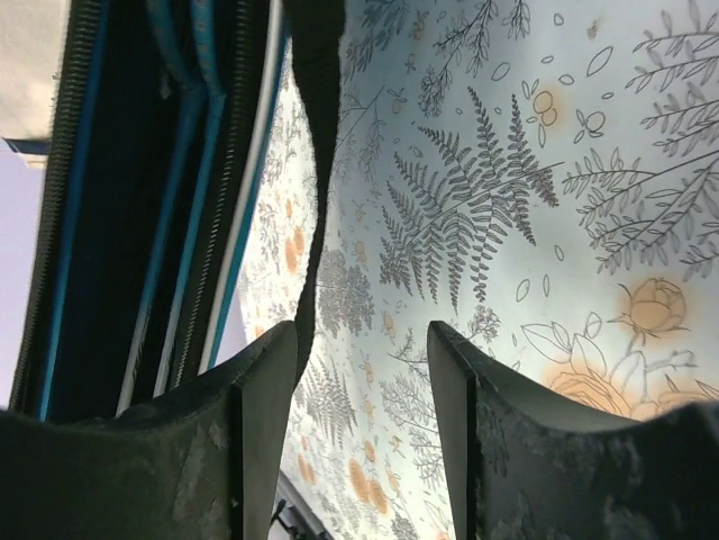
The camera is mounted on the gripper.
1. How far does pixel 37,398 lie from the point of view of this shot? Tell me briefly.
Maybe 153 mm.
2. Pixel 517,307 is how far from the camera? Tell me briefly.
Roughly 195 mm.
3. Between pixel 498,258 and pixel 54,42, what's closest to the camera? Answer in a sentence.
It looks like pixel 498,258 is nearer.
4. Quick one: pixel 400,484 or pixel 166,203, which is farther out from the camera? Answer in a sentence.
I think pixel 400,484.
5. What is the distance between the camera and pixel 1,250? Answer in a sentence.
The depth is 720 mm.
